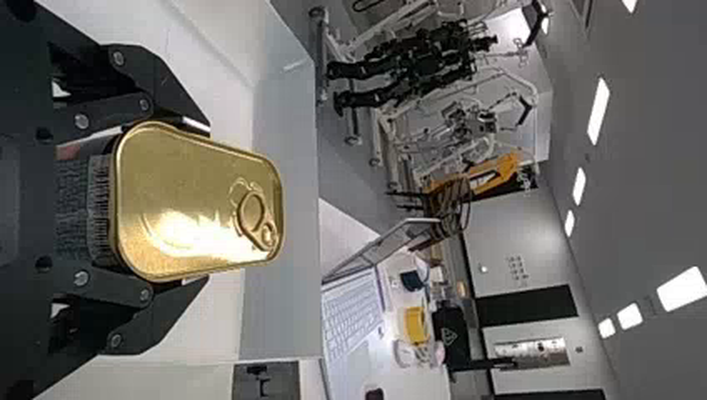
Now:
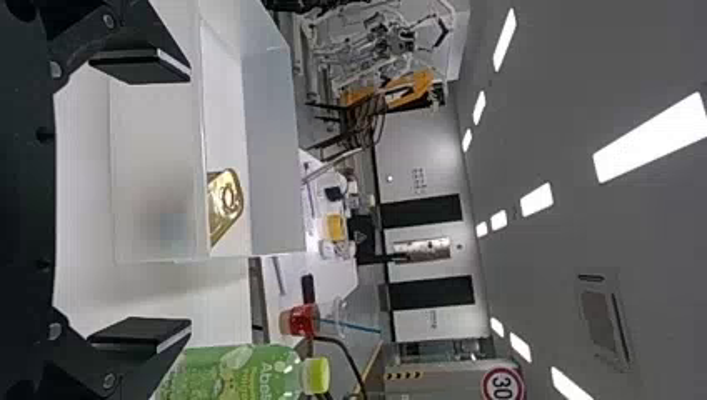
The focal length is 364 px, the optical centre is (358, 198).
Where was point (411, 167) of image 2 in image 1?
[506, 255]
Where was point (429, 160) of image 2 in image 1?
[527, 247]
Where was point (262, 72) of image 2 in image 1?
[282, 101]
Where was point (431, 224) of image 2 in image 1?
[539, 321]
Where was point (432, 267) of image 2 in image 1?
[548, 376]
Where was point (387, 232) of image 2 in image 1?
[486, 331]
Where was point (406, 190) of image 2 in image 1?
[504, 282]
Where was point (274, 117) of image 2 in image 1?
[293, 154]
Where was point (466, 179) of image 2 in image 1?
[575, 267]
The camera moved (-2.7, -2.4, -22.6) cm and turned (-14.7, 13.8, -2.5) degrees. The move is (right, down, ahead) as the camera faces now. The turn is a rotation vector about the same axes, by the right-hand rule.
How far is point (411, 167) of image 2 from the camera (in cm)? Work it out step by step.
Match in image 1: (506, 255)
Lens distortion: small
With the camera's turn undone = (506, 255) rotated by (14.7, -13.8, 2.5) degrees = (410, 164)
Shift in y = 164 - 167 = -3 px, too small to triangulate
Depth by eye ≈ 756.3 cm
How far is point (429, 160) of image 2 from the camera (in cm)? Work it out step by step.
Match in image 1: (527, 247)
Lens distortion: small
With the camera's turn undone = (527, 247) rotated by (14.7, -13.8, 2.5) degrees = (429, 157)
Shift in y = 157 - 160 = -3 px, too small to triangulate
Depth by eye ≈ 755.6 cm
